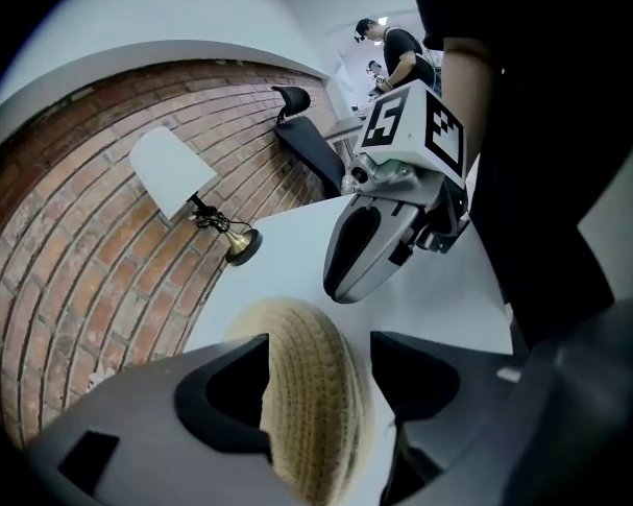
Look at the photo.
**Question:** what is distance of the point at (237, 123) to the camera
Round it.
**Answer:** Somewhere near 52 centimetres.

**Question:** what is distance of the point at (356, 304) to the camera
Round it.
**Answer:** Somewhere near 22 centimetres.

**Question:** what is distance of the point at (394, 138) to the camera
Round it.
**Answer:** Somewhere near 9 centimetres.

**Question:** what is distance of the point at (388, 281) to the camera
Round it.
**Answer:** Somewhere near 22 centimetres.

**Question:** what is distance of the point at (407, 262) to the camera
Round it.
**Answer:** Somewhere near 23 centimetres.

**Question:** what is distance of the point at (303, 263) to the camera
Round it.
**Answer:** Somewhere near 32 centimetres.

